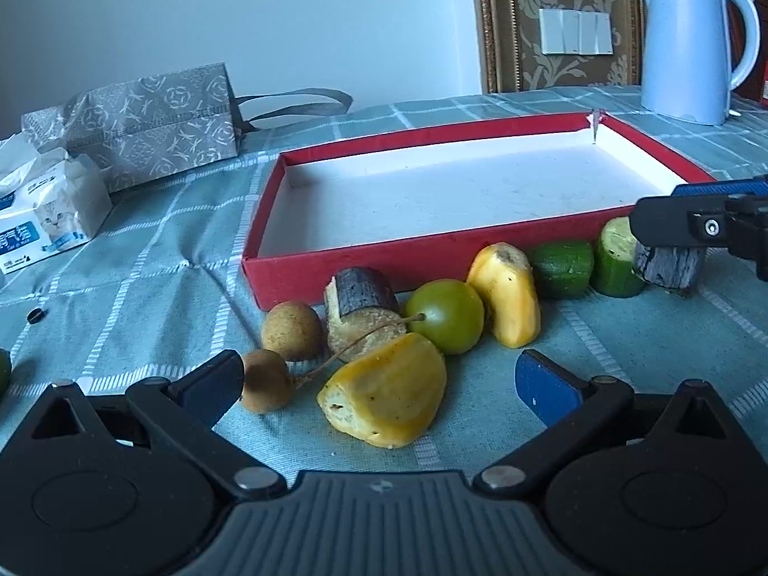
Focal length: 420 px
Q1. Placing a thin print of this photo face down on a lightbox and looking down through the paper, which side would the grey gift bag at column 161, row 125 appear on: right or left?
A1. right

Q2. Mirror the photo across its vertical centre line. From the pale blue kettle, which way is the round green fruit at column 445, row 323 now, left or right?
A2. right

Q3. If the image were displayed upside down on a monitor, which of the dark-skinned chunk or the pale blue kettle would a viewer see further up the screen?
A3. the dark-skinned chunk

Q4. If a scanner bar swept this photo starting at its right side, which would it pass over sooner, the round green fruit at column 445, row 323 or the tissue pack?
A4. the round green fruit

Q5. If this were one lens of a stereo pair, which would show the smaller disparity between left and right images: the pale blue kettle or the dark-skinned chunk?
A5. the pale blue kettle

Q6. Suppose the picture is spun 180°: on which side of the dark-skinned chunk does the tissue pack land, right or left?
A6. right

